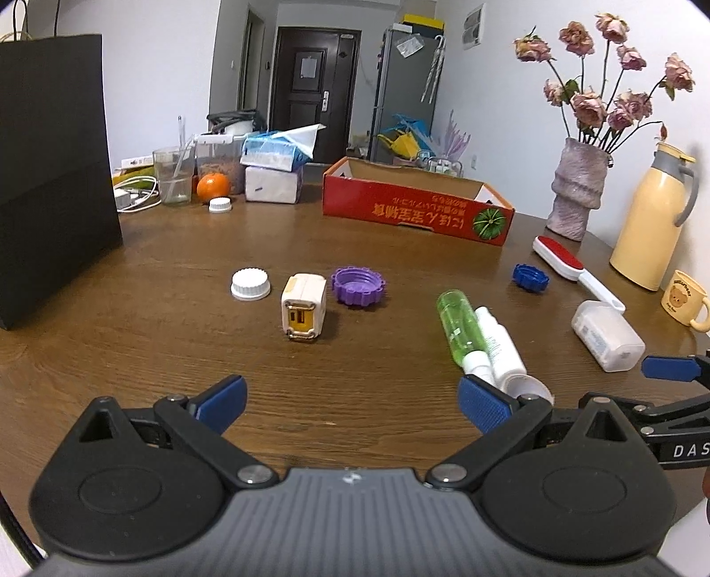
**Question:** please estimate depth for point (144, 329)
Roughly is fine.
**Answer:** 267 millimeters

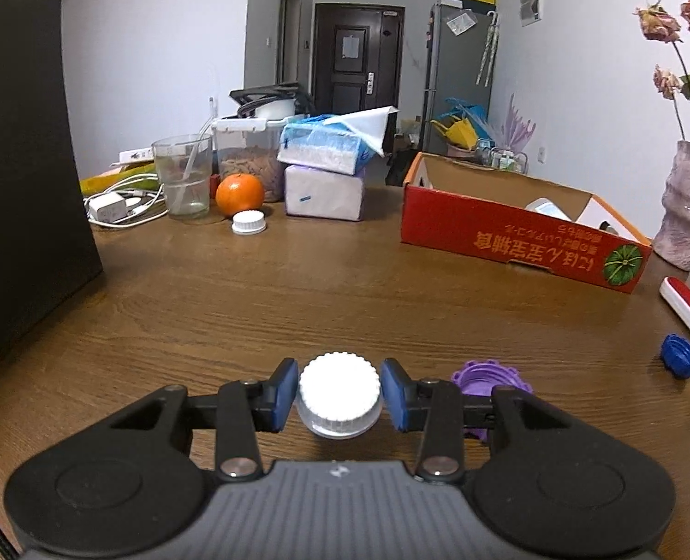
**Question:** please estimate depth for point (428, 257)
Roughly is fine.
**Answer:** 373 millimeters

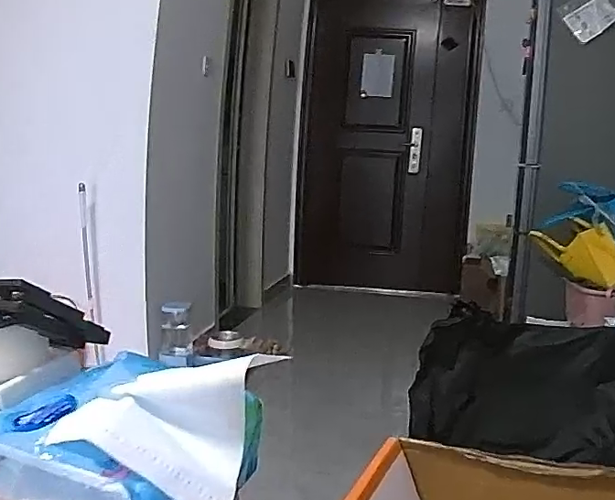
**Question:** please estimate depth for point (233, 33)
Roughly is fine.
**Answer:** 3624 millimeters

